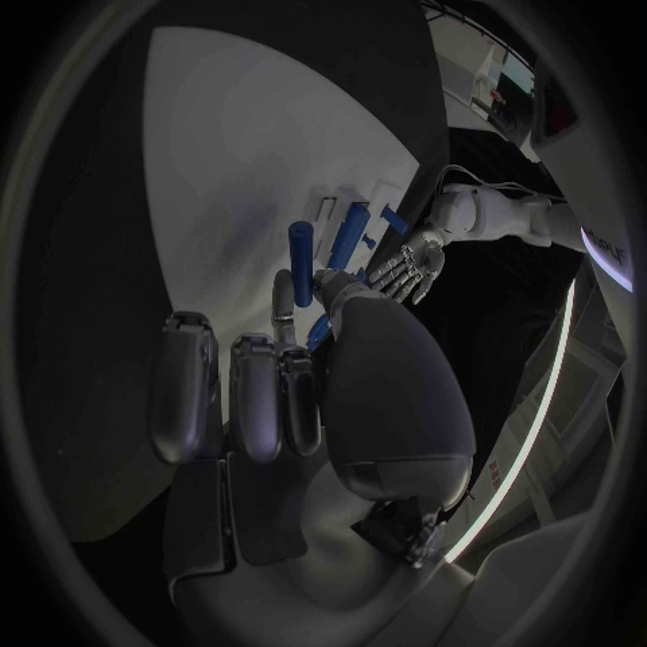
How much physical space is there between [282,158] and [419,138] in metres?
0.278

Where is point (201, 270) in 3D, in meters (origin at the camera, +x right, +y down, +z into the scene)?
(-0.080, -0.029, 0.107)

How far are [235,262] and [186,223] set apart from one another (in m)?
0.049

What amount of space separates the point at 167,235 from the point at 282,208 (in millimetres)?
84

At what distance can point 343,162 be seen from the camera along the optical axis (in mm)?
143

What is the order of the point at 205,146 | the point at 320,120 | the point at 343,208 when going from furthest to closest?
the point at 343,208, the point at 320,120, the point at 205,146

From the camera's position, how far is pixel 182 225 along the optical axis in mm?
79

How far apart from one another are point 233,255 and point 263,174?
51 millimetres

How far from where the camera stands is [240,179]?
0.091m

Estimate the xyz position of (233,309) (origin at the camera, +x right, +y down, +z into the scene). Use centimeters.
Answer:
(-7.7, -1.0, 15.5)

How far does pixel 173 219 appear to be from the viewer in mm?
73

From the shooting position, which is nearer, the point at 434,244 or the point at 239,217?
the point at 239,217

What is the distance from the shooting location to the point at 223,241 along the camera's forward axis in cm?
10.8

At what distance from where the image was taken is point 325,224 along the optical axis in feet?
0.600

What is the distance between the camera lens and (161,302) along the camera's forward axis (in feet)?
0.314

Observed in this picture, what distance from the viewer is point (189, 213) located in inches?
3.09

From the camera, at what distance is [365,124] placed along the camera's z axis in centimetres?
12.8

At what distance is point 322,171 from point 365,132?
61mm

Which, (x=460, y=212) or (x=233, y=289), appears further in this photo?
(x=460, y=212)

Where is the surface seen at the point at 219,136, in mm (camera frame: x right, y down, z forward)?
(-50, -75, 65)

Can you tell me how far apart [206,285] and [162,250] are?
0.042 metres

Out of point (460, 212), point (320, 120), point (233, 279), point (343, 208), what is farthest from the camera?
point (460, 212)

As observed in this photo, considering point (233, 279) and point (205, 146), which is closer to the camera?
point (205, 146)
